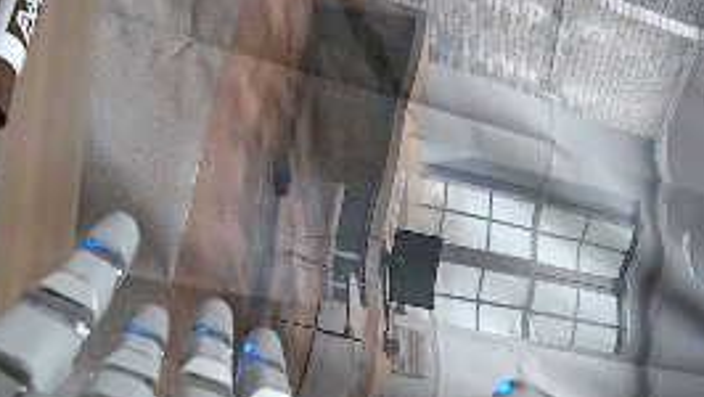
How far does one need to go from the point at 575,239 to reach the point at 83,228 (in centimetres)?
53.4

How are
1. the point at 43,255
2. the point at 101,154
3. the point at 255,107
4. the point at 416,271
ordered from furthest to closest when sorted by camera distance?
1. the point at 416,271
2. the point at 255,107
3. the point at 101,154
4. the point at 43,255

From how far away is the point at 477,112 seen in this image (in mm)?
663

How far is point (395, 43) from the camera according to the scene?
63.4 cm

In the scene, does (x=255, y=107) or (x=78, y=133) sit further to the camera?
(x=255, y=107)

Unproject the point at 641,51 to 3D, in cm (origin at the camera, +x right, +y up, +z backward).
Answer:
(33.4, 15.1, -74.2)

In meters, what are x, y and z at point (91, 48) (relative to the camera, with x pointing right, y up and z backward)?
(-0.220, 0.113, -0.501)

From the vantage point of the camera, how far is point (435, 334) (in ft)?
2.049

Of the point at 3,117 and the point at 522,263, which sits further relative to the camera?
the point at 522,263

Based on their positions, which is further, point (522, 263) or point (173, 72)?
point (522, 263)

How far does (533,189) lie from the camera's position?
0.683m

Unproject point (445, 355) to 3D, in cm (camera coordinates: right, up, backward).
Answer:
(9.9, -15.8, -61.9)

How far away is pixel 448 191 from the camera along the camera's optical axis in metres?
0.656

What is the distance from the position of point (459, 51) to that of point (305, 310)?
11.90 inches

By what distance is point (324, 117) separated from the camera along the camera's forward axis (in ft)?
2.023

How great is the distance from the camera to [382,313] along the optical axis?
0.606 m

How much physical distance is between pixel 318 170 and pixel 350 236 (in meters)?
0.072

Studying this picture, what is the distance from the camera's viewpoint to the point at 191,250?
54.7 cm

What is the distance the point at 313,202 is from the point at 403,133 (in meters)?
0.119

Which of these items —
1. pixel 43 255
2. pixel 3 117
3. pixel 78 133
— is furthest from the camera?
pixel 78 133

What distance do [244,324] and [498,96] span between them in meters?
0.356

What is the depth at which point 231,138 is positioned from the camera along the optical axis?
0.583 metres

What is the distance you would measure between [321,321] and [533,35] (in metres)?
0.378
